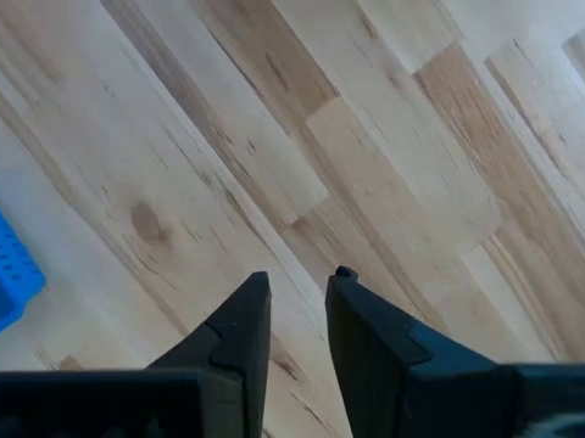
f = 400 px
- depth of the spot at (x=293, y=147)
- 261 millimetres
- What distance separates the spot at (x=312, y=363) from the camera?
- 275 millimetres
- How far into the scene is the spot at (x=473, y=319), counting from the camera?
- 284 millimetres
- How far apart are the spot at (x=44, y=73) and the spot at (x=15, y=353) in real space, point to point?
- 188 millimetres
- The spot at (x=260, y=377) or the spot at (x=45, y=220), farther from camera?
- The spot at (x=45, y=220)
